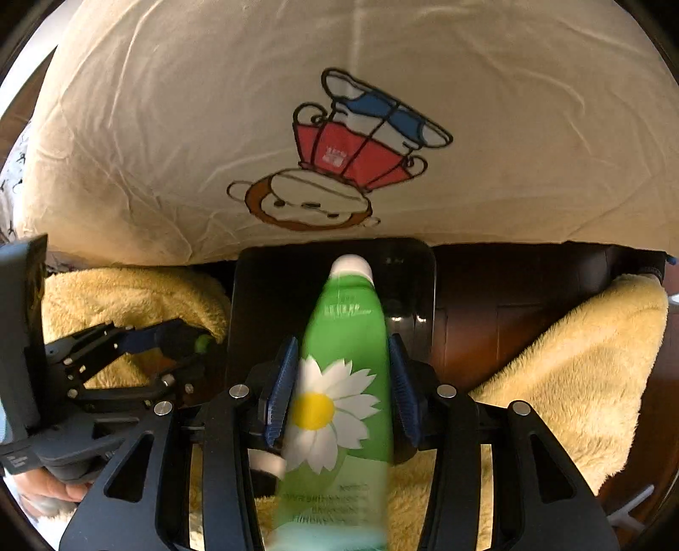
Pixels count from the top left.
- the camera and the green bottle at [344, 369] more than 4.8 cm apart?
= yes
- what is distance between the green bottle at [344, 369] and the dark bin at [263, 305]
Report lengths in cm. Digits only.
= 15.9
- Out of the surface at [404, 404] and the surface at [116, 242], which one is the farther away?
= surface at [116, 242]
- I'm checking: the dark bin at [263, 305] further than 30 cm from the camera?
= no
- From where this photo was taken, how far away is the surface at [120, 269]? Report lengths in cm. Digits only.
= 27.6
